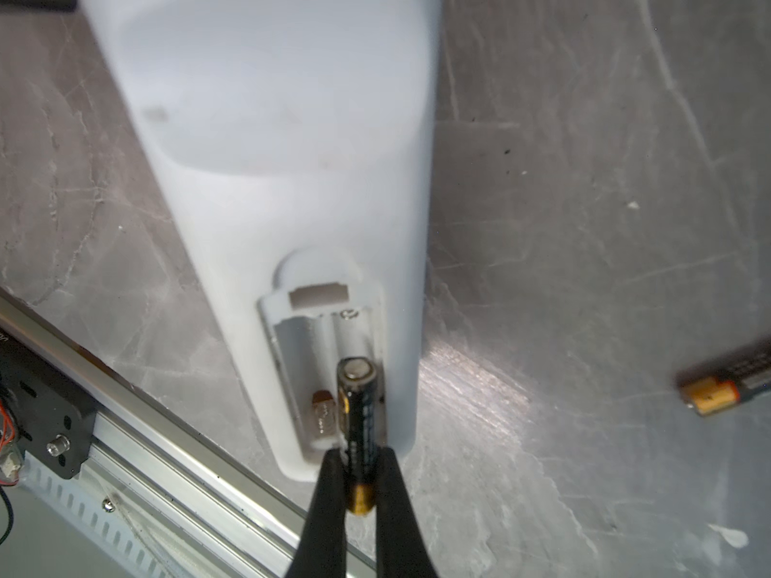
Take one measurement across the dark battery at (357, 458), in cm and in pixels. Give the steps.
Real size ≈ 4.2 cm
Opposite edges: (357, 357), (357, 514)
Size in pixels = 514 − 357 = 157 px
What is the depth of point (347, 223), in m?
0.058
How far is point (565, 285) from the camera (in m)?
0.120
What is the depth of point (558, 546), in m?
0.145
